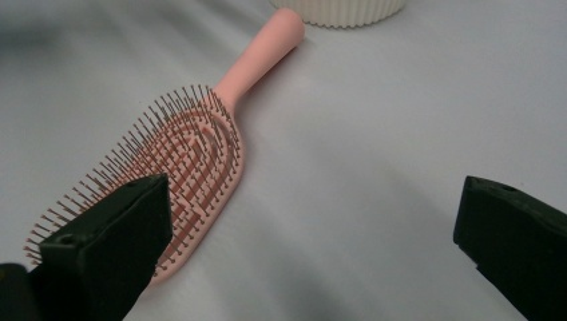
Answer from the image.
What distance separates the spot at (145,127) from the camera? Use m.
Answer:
0.205 m
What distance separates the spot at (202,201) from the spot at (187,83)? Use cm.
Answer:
11.2 cm
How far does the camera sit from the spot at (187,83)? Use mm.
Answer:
231 mm
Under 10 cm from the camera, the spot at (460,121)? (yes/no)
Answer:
No
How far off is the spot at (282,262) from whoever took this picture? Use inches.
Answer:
5.9 in
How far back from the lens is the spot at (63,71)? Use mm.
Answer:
252 mm
